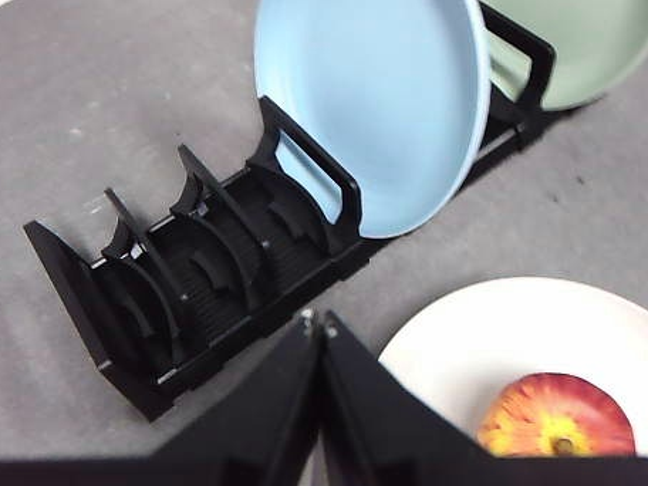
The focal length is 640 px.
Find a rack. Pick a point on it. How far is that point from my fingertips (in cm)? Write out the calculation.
Where the fingertips would meet: at (318, 333), depth ≈ 13.3 cm
Rack: at (161, 309), depth ≈ 40.8 cm
Forward = object depth − fingertip depth = 40.8 − 13.3 = 27.5 cm
Right of the fingertips ≈ -10.0 cm
Down from the fingertips ≈ 4.0 cm
Total distance = √(forward² + right² + down²) = √(27.5² + (-10.0)² + 4.0²) = 29.5 cm
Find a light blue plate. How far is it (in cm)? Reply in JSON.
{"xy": [373, 53], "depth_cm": 40.0}
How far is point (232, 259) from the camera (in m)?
0.419
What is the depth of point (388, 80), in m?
0.395
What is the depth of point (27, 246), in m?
0.483
